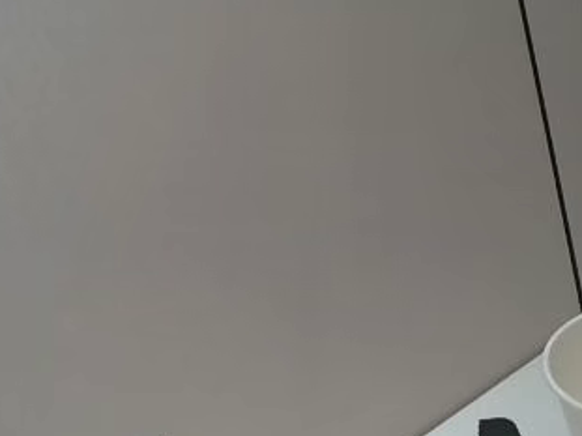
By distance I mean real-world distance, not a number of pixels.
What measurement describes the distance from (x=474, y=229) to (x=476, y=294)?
0.04 m

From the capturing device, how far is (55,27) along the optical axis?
0.31m

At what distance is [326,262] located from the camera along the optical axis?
400 mm

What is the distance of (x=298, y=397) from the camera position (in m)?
0.40

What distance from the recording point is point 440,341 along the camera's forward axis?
0.45 metres

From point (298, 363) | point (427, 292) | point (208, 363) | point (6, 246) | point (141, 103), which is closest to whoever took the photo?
point (6, 246)

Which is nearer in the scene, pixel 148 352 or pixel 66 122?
pixel 66 122

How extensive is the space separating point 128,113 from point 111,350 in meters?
0.11

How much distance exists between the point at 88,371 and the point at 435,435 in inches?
8.57

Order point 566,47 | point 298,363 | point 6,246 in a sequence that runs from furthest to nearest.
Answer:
point 566,47
point 298,363
point 6,246

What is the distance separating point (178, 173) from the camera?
0.35 metres

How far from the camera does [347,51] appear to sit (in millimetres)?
389

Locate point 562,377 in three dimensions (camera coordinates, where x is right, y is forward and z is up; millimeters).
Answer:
(107, 291, -63)

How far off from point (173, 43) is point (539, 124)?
0.25 metres

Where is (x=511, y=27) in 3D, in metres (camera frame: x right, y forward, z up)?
(0.135, 0.447, 0.116)

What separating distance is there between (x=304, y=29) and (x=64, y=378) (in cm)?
20.5

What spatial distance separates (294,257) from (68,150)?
129 millimetres

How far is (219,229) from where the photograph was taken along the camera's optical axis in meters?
0.36

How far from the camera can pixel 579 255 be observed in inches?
19.86

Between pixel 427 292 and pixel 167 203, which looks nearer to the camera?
pixel 167 203

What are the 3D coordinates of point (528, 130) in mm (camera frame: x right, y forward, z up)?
(150, 464, 56)

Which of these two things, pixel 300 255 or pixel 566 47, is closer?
pixel 300 255

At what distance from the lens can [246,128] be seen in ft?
1.20
